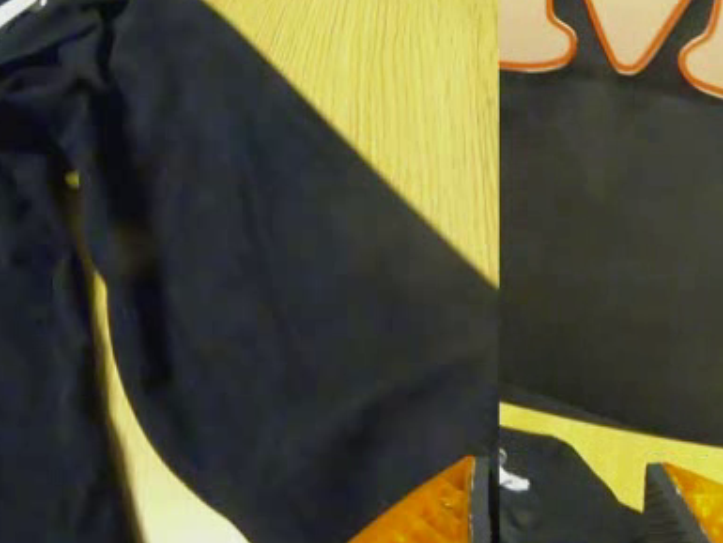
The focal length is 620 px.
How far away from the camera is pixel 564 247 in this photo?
531 millimetres

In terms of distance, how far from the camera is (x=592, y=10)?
44.6 centimetres

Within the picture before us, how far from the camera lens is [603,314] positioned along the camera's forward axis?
529 mm

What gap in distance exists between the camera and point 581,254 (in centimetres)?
52.6

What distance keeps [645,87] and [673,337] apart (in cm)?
25.1

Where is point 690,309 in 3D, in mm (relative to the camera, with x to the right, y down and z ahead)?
(283, 38, 482)

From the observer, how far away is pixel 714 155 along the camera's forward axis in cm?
43.7

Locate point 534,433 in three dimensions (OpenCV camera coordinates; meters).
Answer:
(0.141, 0.155, 0.490)

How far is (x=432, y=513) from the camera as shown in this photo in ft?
0.359

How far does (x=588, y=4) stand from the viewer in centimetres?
44.6

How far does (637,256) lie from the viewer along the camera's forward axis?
49.8cm

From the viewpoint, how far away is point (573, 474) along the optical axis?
1.443ft

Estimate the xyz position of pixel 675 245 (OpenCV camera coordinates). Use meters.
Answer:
(0.265, -0.026, 0.477)

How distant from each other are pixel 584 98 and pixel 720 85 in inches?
4.60

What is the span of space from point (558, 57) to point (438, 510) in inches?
18.64

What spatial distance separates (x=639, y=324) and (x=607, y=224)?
0.352 ft
